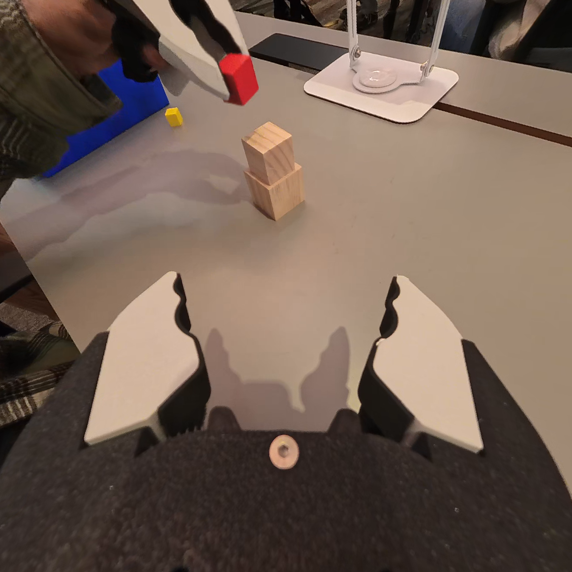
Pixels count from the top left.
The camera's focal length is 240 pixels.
what is the distance from camera to the surface at (483,157) minus the distance to the surface at (34,133)
Answer in mm. Digits only.
Answer:
73
Of the two, the surface at (521,293) and the surface at (315,1), which one is farther back?
Answer:
surface at (315,1)
i need the depth for the surface at (363,328)
Answer in mm. Digits only.
Answer:
236
How far back from the lens is the surface at (372,241) (mm)? Digits only.
Answer:
280
Work out how far the surface at (426,204) is from the camera's viewpoint. Answer in mm. Digits only.
Answer:
295
How far would I have to move to get from the surface at (426,204) to the surface at (34,133) in a straight line (mm)? Digits only.
Answer:
435
